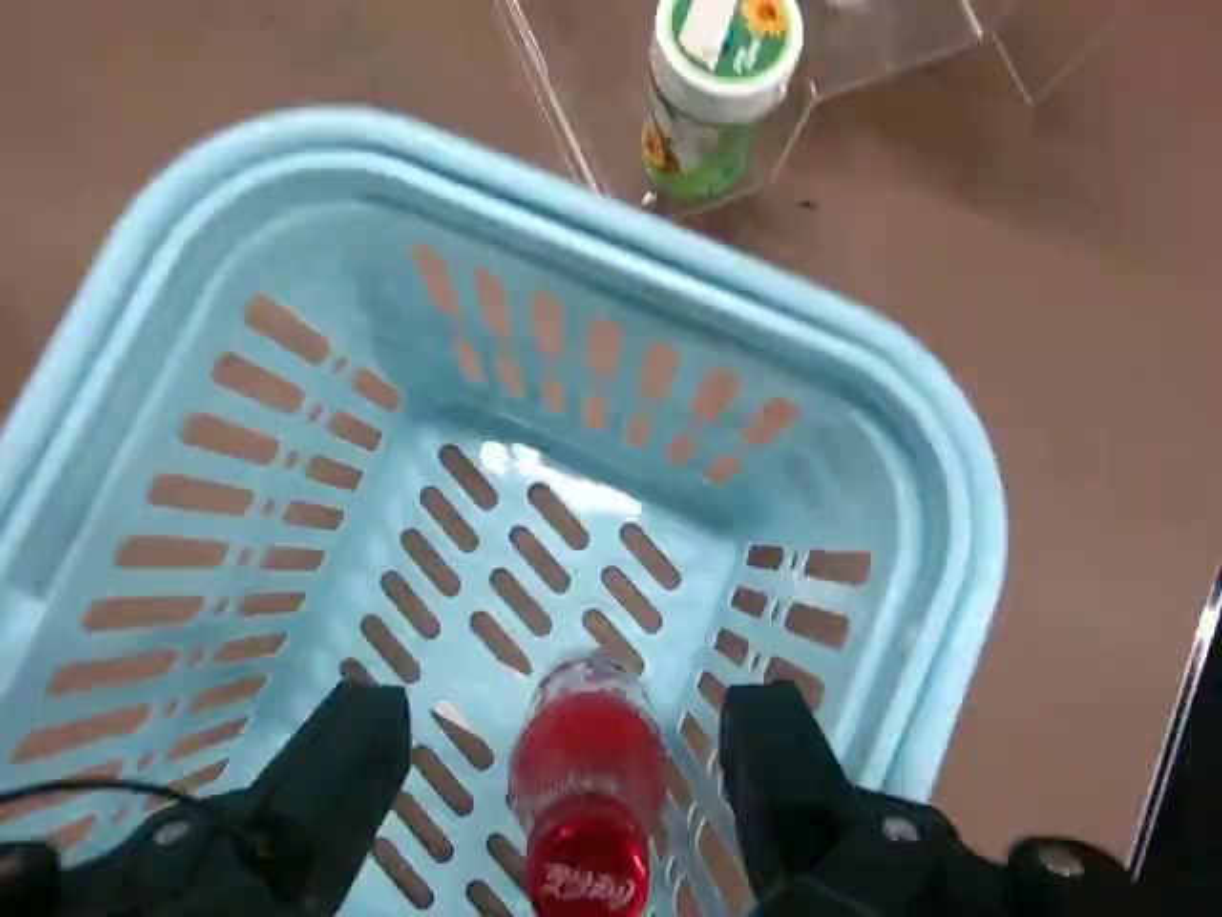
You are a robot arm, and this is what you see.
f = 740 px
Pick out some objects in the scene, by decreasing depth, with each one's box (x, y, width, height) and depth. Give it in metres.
- clear acrylic tray: [498, 0, 623, 214], 0.382 m
- light blue plastic basket: [0, 109, 1006, 806], 0.290 m
- green jar with white lid: [642, 0, 162, 203], 0.260 m
- red bottle: [510, 653, 156, 264], 0.194 m

